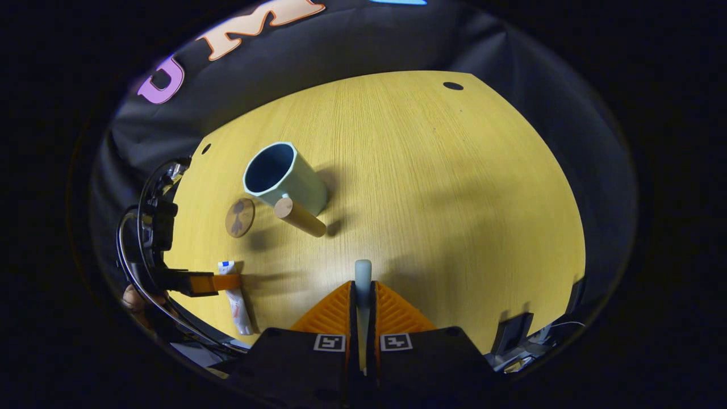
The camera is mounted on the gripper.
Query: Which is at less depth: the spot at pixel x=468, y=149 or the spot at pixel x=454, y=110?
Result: The spot at pixel x=468, y=149
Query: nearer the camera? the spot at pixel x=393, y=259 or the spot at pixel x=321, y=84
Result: The spot at pixel x=393, y=259
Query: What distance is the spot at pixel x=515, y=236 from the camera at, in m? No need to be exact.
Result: Approx. 0.17m
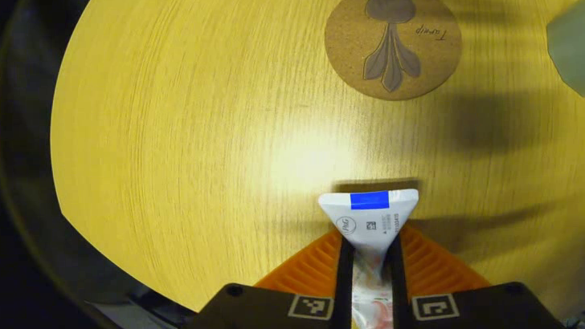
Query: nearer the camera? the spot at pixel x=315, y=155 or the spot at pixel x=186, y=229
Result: The spot at pixel x=315, y=155
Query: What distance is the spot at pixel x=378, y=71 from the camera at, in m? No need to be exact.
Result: Approx. 0.12m
